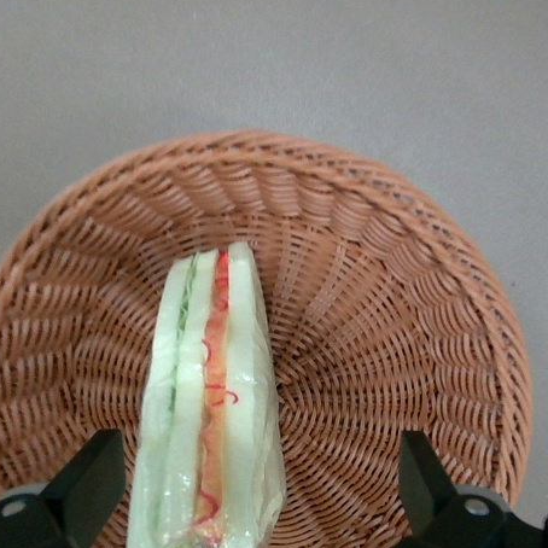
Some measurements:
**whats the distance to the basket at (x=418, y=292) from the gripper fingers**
About 0.136 metres from the basket at (x=418, y=292).

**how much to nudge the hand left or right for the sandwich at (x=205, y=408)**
It's 0.027 metres to the left.

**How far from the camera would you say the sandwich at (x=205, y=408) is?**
That's 0.197 metres.

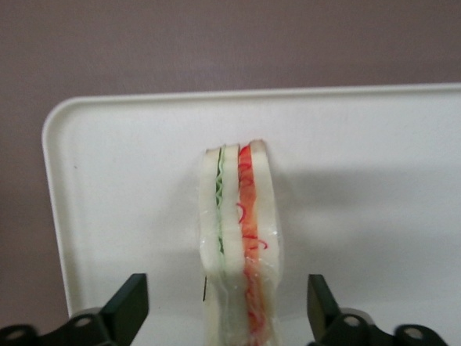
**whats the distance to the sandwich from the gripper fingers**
About 0.022 metres from the sandwich.

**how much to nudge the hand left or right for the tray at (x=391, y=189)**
It's 0.126 metres to the right.

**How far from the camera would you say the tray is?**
That's 0.246 metres.

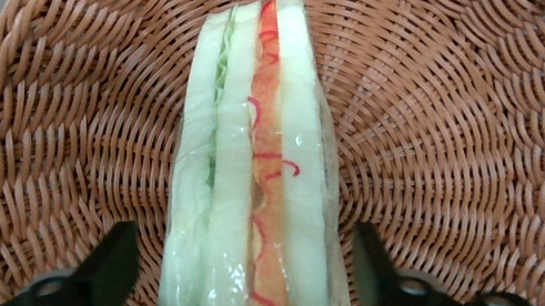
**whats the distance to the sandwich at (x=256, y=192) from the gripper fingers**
About 0.037 metres from the sandwich at (x=256, y=192).

